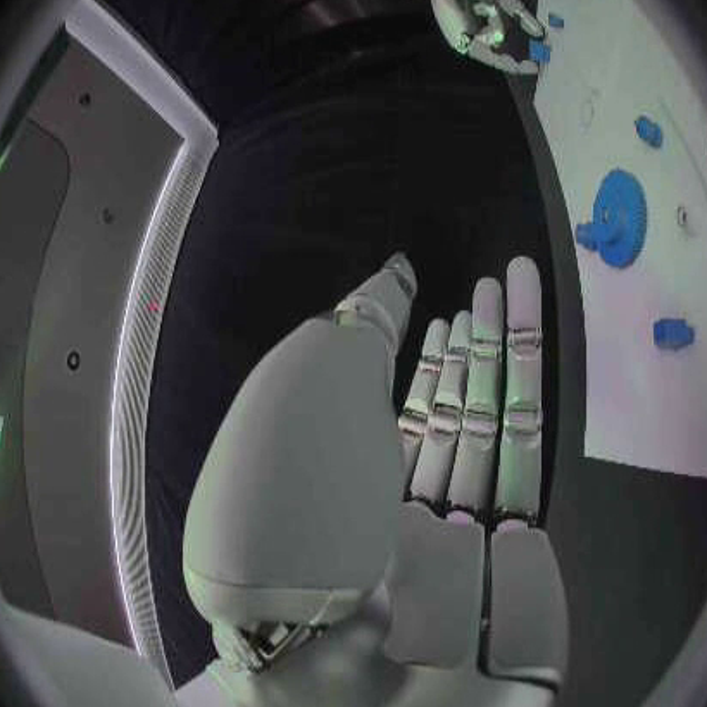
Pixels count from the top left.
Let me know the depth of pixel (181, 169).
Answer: 1.077 m
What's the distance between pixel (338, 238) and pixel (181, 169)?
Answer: 1.351 m
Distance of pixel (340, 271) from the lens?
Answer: 0.565 m
